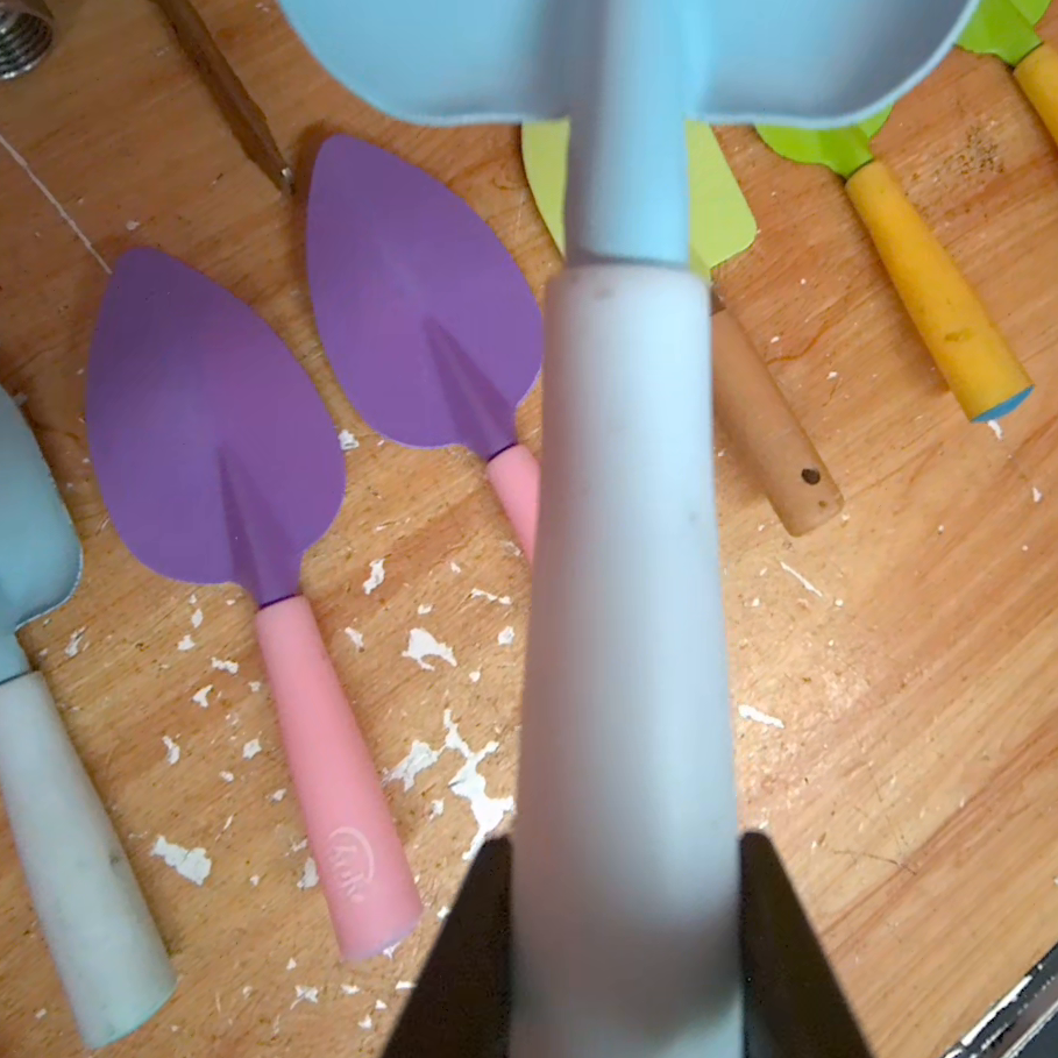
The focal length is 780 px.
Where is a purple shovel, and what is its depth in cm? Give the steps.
Pixel: (432, 322)
Edge pixels: (351, 401), (528, 284)
Span in pixels = sqrt((528 - 351)^2 + (401 - 284)^2) = 212 px
True span ≈ 7.2 cm
Depth = focal length * true span / span in pixels = 780 * 7.2 / 212 = 26.5 cm
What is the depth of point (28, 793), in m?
0.23
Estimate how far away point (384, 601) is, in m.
0.27
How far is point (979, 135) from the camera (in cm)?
33.5
